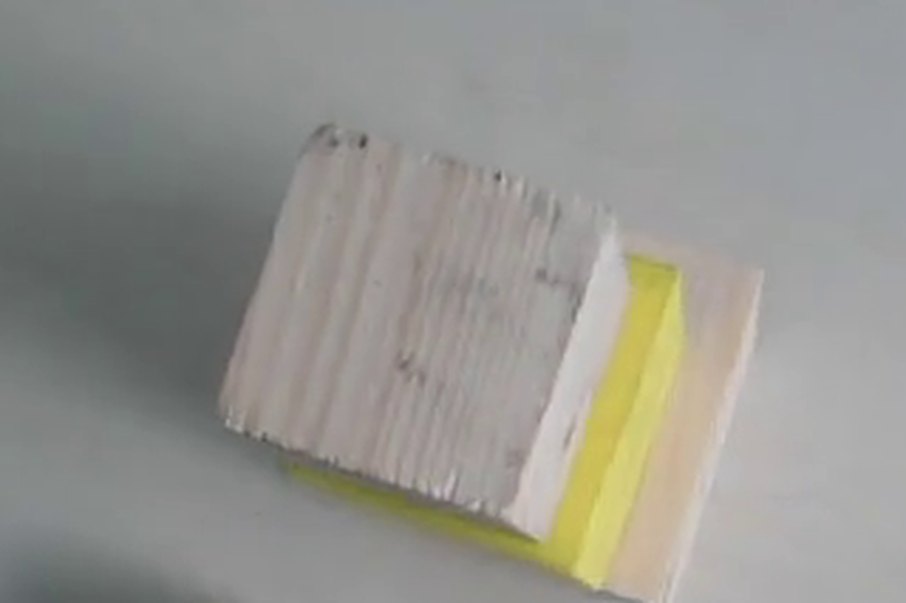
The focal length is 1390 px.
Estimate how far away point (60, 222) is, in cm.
43.6
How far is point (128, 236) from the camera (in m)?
0.432
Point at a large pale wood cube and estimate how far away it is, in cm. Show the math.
Pixel: (423, 349)
Endpoints: (378, 481), (486, 168)
Size in the image = √((486 - 378)² + (481 - 168)²) = 331 px
Actual size ≈ 5.0 cm
Depth = focal length × actual size / size in the image = 1390 × 5.0 / 331 = 21.0 cm
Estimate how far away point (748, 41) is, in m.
0.408
